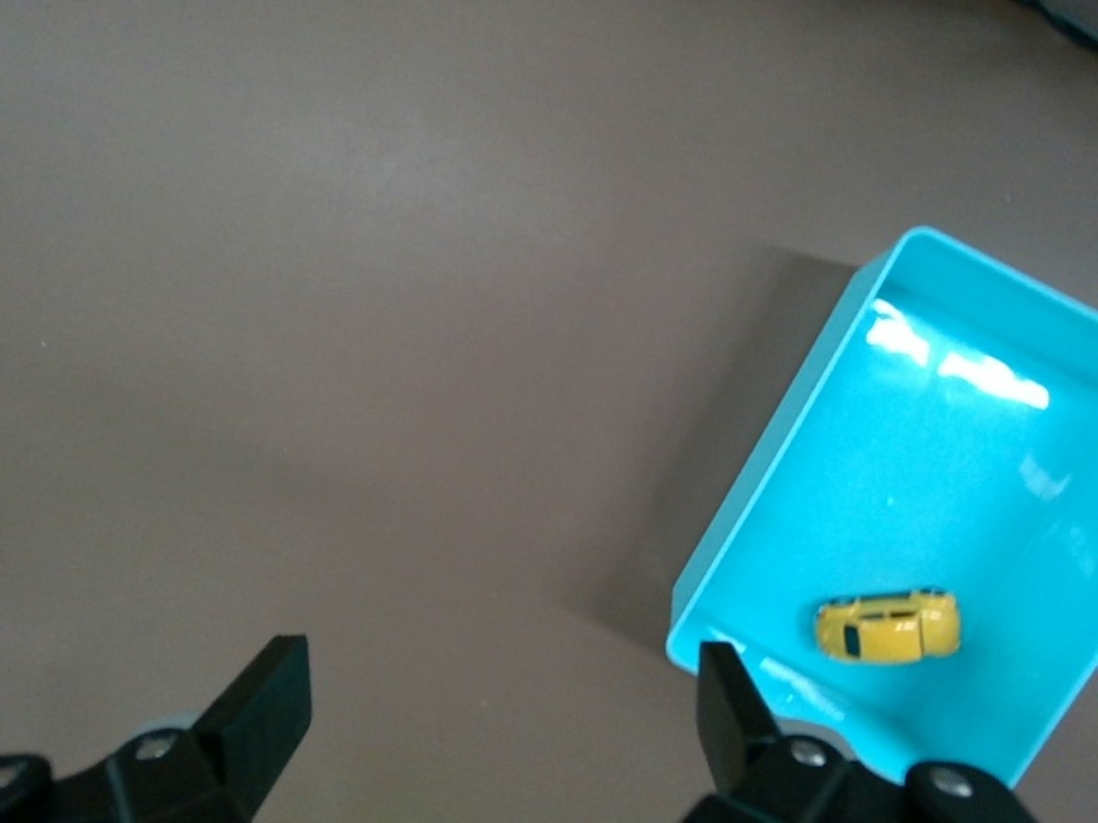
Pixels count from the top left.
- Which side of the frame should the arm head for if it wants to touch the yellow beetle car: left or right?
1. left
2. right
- 2
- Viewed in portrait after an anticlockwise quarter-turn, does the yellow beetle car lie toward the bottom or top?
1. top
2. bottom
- 1
